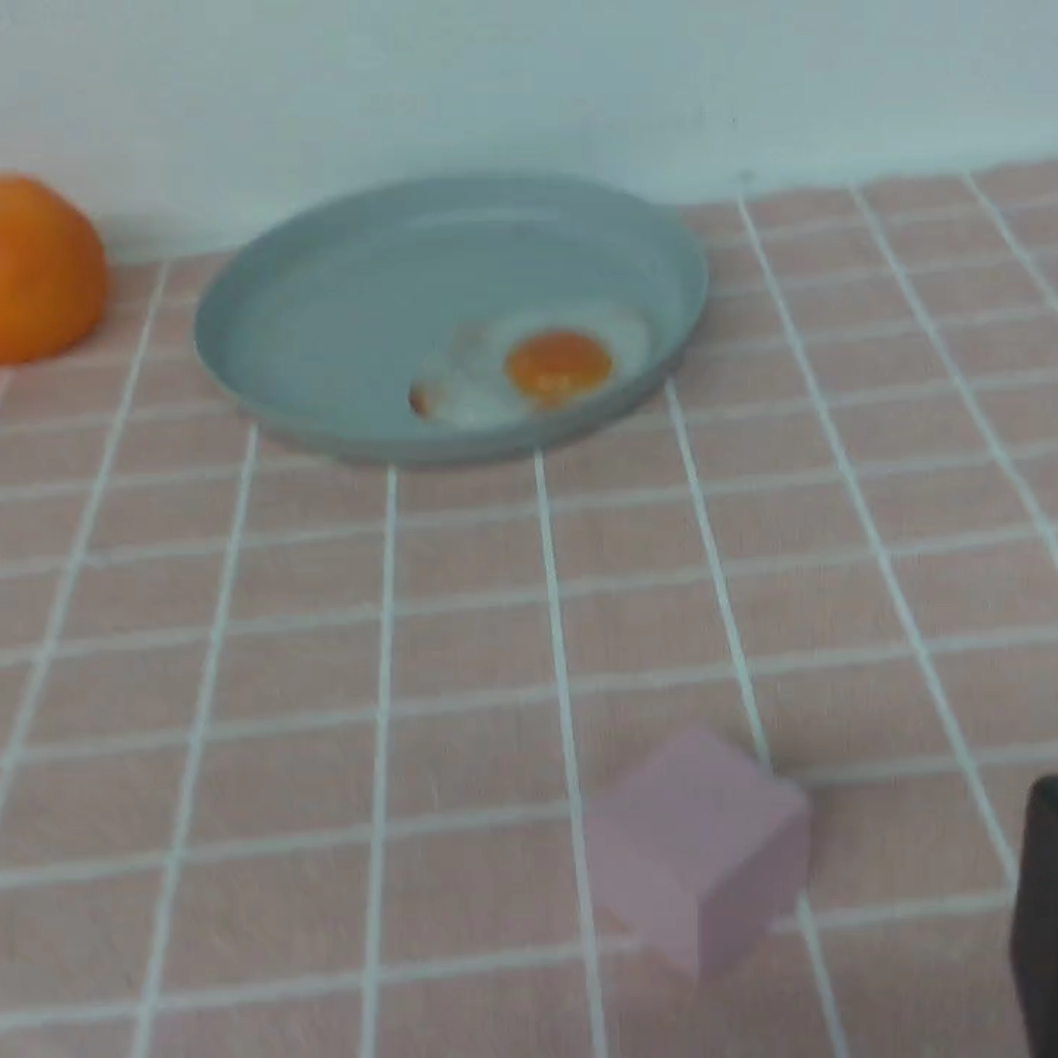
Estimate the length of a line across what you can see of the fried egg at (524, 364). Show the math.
True span: about 8.7 cm
Opposite edges: (409, 396), (649, 331)
Span in the image = sqrt((649 - 409)^2 + (396 - 331)^2) = 249 px
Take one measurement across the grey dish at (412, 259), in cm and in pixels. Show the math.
True span: about 18.2 cm
Opposite edges: (195, 330), (702, 310)
Span in the image = sqrt((702 - 195)^2 + (330 - 310)^2) = 507 px
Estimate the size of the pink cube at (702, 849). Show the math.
True span: about 4.5 cm
Opposite edges: (619, 781), (780, 912)
Span in the image = sqrt((780 - 619)^2 + (912 - 781)^2) = 208 px
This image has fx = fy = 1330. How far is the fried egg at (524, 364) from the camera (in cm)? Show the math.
Depth = focal length * true span / span in the image = 1330 * 8.7 / 249 = 46.5 cm
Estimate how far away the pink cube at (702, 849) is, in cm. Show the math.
Depth = focal length * true span / span in the image = 1330 * 4.5 / 208 = 28.8 cm
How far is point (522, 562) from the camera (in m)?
0.391
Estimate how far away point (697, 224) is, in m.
0.543
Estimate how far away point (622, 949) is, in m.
0.286
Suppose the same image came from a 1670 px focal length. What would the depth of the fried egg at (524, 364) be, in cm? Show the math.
Depth = focal length * true span / span in the image = 1670 * 8.7 / 249 = 58.3 cm
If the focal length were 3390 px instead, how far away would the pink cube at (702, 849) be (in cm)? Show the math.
Depth = focal length * true span / span in the image = 3390 * 4.5 / 208 = 73.3 cm
